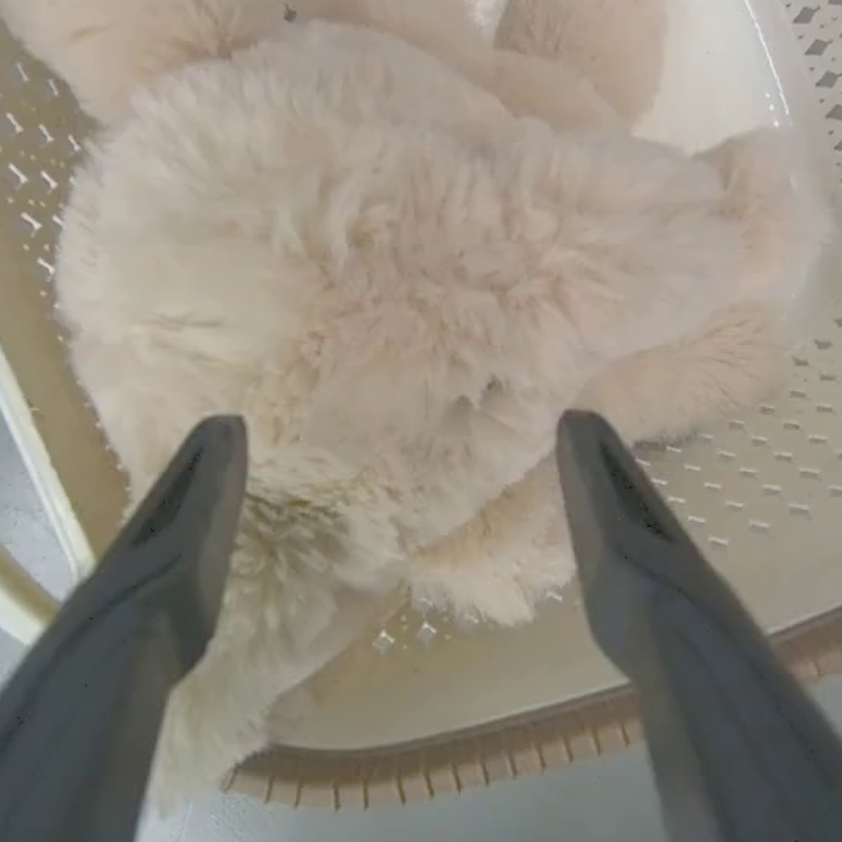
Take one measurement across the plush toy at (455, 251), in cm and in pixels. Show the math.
Real span ~ 16.5 cm
Endpoints: (69, 332), (789, 182)
Span in pixels = sqrt((789 - 69)**2 + (332 - 182)**2) = 735 px
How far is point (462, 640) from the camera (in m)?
0.22
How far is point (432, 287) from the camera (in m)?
0.13
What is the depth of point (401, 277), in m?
0.13
